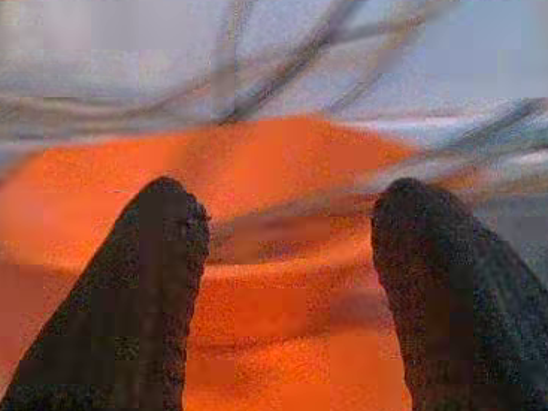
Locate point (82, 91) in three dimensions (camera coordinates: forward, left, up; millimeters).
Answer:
(435, 141, 83)

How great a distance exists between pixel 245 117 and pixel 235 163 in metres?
0.103

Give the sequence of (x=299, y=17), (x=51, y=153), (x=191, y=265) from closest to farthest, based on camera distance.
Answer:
(x=191, y=265) < (x=51, y=153) < (x=299, y=17)

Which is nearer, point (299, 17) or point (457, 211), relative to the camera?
point (457, 211)

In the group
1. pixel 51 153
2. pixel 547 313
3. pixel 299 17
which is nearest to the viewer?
pixel 547 313

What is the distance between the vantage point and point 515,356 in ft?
0.207

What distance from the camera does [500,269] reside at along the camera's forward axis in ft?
0.241

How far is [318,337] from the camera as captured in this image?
245mm

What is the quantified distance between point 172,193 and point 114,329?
0.032m

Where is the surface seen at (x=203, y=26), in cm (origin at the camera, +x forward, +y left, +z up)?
(41.5, 4.9, 12.5)

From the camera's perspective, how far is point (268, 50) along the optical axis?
41.7 centimetres

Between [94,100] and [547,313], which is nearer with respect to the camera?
[547,313]

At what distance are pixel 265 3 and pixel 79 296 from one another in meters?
0.367

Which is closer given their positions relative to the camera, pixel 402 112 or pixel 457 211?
pixel 457 211

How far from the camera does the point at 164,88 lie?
43.1cm

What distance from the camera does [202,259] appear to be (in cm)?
10.2

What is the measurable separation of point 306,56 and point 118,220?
1.152ft

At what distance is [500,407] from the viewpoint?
0.208 ft

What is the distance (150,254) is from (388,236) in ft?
0.135

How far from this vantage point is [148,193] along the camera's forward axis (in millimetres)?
94

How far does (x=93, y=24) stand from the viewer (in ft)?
1.370

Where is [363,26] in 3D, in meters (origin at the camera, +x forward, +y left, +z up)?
(0.411, -0.061, 0.122)

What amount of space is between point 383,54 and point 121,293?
0.381 metres
